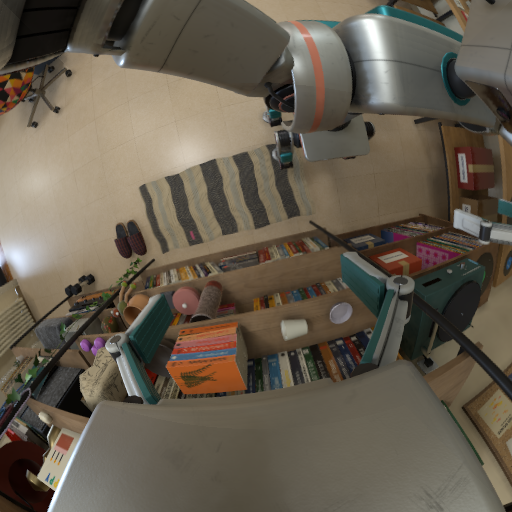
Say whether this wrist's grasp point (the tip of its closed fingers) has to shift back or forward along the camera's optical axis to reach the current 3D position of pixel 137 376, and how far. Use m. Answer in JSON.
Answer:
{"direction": "back", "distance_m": 0.089}

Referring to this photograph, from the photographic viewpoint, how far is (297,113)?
256 mm

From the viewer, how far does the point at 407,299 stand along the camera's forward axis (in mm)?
98

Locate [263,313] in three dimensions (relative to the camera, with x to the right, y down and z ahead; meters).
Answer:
(0.021, 0.160, 0.599)

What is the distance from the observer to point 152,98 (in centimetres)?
111.9

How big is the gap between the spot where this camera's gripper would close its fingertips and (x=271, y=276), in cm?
78.6

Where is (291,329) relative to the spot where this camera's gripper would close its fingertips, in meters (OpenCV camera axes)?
(0.098, 0.171, 0.392)

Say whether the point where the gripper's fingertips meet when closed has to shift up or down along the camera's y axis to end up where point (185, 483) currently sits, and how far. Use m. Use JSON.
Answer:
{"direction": "down", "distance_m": 0.020}

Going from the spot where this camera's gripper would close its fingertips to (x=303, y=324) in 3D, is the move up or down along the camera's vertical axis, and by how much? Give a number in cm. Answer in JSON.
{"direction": "down", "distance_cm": 16.2}

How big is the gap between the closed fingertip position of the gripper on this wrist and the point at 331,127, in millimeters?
289

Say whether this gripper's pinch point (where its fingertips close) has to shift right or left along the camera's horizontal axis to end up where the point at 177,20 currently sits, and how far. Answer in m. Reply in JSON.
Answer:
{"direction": "left", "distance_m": 0.059}

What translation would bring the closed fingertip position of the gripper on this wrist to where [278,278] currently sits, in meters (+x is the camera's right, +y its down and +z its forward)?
(0.101, 0.073, 0.785)

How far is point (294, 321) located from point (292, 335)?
0.040 m

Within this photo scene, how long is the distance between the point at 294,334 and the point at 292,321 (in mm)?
37

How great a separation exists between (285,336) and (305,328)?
2.63 inches

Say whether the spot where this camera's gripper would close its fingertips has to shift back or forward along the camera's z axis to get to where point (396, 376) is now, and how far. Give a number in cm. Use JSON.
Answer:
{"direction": "back", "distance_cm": 13.1}

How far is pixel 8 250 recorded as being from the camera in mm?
1390

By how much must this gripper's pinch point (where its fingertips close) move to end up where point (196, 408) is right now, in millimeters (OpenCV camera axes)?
(-13, 13, -125)

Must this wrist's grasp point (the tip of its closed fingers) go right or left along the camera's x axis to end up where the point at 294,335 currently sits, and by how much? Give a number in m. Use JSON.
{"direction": "right", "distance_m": 0.107}

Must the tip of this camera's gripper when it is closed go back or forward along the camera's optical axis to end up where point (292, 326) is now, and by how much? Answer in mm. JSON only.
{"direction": "forward", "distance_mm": 396}
